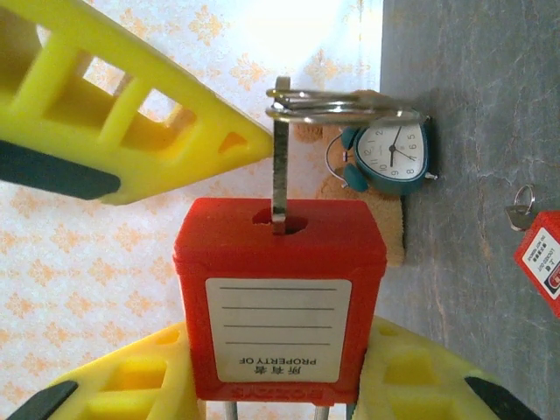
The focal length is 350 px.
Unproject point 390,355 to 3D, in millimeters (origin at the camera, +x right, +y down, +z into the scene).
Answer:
(23, 29, 69)

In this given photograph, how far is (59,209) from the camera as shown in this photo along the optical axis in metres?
0.639

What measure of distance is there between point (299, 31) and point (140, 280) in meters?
0.539

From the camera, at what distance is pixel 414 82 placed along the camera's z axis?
0.418m

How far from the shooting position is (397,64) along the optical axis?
0.478 meters

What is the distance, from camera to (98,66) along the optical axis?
0.573m

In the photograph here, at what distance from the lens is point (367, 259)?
2.34 inches

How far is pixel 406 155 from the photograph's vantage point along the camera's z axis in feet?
1.197

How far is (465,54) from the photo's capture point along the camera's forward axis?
29.9 centimetres

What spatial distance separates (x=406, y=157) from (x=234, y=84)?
33.7cm

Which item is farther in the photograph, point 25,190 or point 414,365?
point 25,190

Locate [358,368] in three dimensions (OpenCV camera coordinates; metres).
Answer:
(0.017, 0.033, 0.071)

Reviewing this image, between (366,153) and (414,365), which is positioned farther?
(366,153)

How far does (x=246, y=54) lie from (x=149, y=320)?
0.542 metres

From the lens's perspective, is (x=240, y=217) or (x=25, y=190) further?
(x=25, y=190)

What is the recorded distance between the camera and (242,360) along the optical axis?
2.81 inches

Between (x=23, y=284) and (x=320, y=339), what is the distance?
808mm

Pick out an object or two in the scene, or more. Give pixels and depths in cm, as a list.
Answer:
- thin metal key [280,166]: 6.3 cm
- red plastic padlock [280,262]: 6.0 cm
